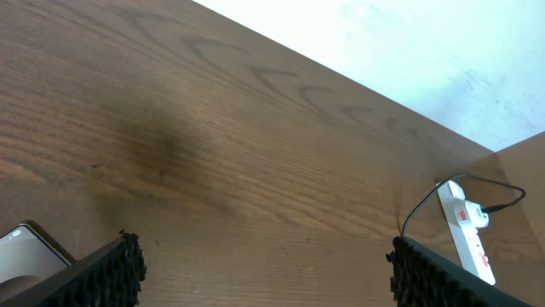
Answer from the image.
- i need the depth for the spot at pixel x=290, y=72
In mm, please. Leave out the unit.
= 517
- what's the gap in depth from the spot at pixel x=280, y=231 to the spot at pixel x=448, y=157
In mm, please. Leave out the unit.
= 371
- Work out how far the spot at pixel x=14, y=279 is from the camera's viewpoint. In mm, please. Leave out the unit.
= 204
